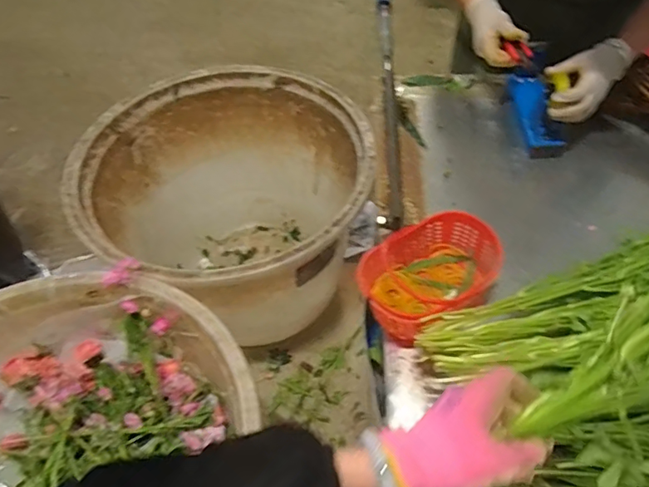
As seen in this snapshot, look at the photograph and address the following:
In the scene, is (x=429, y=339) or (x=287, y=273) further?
(x=287, y=273)

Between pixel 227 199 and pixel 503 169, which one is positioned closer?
pixel 503 169

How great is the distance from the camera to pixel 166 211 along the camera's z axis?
1771mm

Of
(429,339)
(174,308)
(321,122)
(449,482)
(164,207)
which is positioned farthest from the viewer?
(164,207)

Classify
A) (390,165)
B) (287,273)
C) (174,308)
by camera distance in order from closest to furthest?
(390,165) < (174,308) < (287,273)

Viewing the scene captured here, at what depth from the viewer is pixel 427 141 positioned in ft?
3.176

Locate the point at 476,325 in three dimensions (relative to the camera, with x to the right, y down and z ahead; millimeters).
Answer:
(193, 104, 645)

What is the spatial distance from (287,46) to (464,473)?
2193 mm

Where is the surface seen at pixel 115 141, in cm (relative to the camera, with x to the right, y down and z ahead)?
(-55.0, -27.0, 142.2)

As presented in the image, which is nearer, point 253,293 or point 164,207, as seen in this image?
point 253,293

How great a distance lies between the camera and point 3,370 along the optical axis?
1.144m

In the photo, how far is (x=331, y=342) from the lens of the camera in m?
1.561

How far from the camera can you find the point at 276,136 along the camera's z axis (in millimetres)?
1654

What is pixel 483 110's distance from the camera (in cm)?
99.6

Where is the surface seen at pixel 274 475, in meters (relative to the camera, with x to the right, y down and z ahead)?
(-0.033, 0.156, 0.352)

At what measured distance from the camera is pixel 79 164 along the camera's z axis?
1315 millimetres

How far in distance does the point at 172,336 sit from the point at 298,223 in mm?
834

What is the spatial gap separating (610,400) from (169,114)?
1421 millimetres

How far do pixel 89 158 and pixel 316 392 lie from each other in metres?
0.870

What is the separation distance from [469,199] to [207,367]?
684 millimetres

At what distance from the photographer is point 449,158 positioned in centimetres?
94.9

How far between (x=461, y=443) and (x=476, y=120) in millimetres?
759

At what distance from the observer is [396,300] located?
29.88 inches
